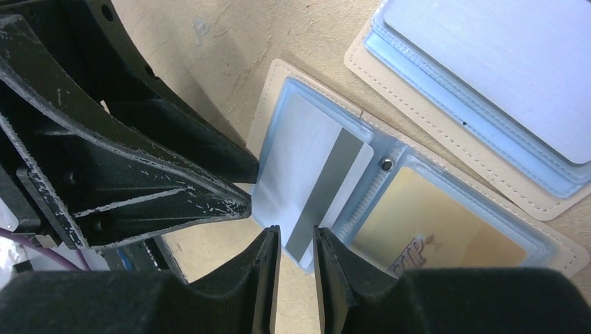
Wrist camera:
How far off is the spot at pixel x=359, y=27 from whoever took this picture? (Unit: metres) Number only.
0.139
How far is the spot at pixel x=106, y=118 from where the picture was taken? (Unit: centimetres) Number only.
12.1
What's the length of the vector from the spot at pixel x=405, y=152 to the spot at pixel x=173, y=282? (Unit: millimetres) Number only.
122
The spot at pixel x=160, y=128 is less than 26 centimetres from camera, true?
yes
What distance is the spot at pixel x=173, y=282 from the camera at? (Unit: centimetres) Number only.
3.8
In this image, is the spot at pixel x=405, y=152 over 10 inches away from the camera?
no
